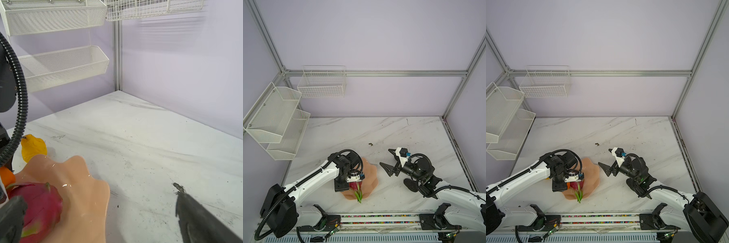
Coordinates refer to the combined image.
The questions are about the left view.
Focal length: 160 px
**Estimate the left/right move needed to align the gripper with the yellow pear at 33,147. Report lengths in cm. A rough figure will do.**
Left: 16 cm

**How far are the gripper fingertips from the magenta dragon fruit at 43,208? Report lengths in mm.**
182 mm

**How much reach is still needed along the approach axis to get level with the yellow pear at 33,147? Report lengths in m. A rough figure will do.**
0.27 m

